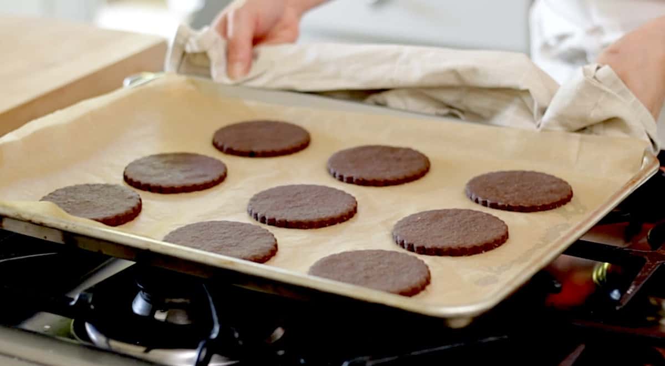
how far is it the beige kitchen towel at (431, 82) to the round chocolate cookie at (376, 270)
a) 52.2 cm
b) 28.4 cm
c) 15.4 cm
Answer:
b
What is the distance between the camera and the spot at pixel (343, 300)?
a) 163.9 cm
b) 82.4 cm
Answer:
b
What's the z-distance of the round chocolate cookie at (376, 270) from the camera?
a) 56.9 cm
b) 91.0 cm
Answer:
b
